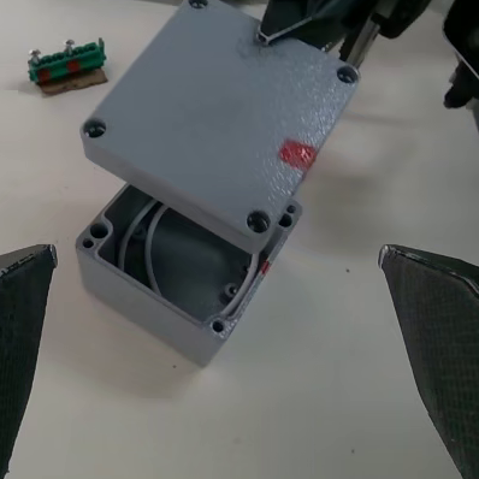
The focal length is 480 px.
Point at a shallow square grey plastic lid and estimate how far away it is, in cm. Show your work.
Position in the image: (216, 123)
Opposite edges: (134, 64), (310, 166)
Size in the image = sqrt((310 - 134)^2 + (166 - 64)^2) = 203 px
Real size: about 7.0 cm
Distance from the camera = focal length * real size / size in the image = 480 * 7.0 / 203 = 16.6 cm
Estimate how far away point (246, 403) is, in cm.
20.2
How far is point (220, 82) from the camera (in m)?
0.17
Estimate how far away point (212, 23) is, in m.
0.17
